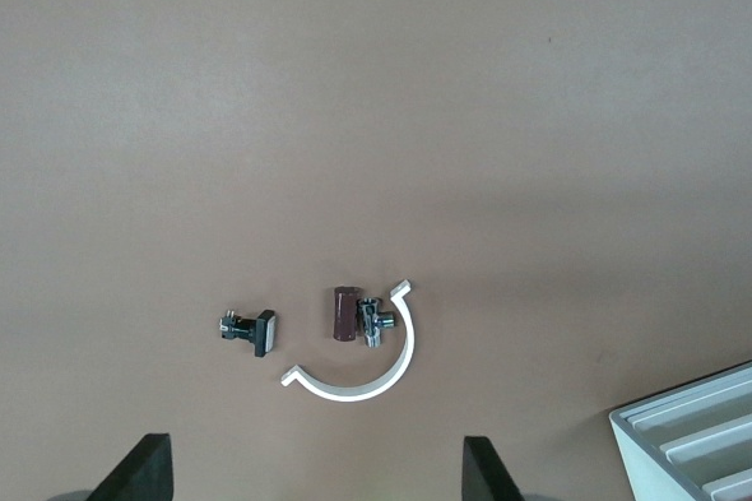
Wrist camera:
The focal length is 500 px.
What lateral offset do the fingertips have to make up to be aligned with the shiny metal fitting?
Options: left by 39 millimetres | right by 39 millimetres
right by 39 millimetres
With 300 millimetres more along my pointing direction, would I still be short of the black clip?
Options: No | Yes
Yes
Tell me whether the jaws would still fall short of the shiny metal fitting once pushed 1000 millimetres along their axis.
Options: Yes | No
No
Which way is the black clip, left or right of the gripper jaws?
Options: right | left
left
